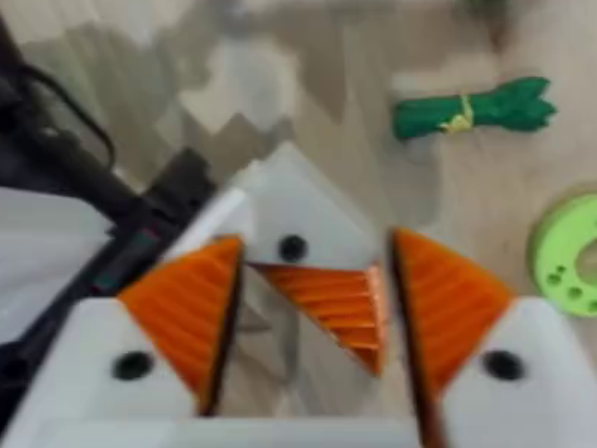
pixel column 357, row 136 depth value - 37.1 centimeters
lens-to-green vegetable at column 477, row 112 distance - 34.1 centimeters
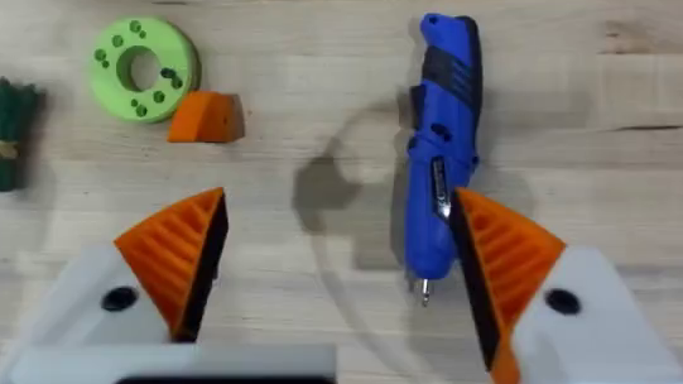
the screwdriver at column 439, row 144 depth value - 34.6 centimeters
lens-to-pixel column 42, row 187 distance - 41.0 centimeters
